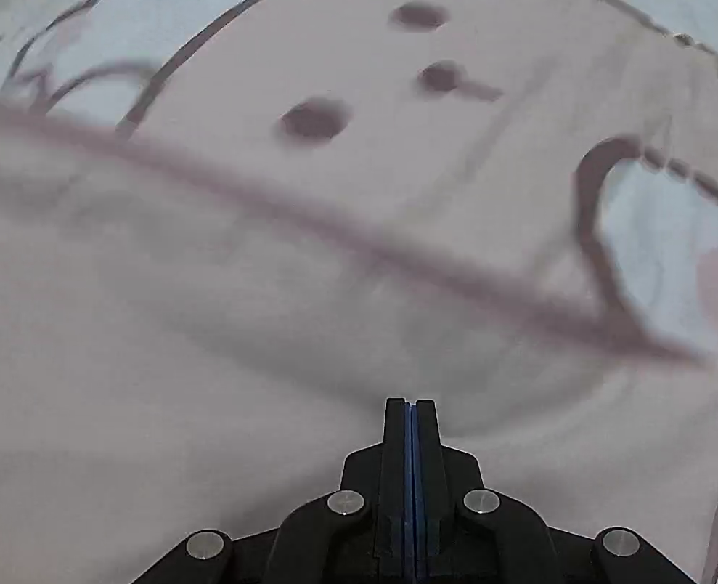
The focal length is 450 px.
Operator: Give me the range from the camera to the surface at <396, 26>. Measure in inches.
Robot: 7.7
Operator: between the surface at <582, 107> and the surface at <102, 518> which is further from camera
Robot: surface at <582, 107>
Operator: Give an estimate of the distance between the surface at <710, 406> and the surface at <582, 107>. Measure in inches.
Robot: 5.2
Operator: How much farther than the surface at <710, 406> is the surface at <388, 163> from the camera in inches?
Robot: 1.9
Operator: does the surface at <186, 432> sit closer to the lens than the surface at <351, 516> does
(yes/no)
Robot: No.
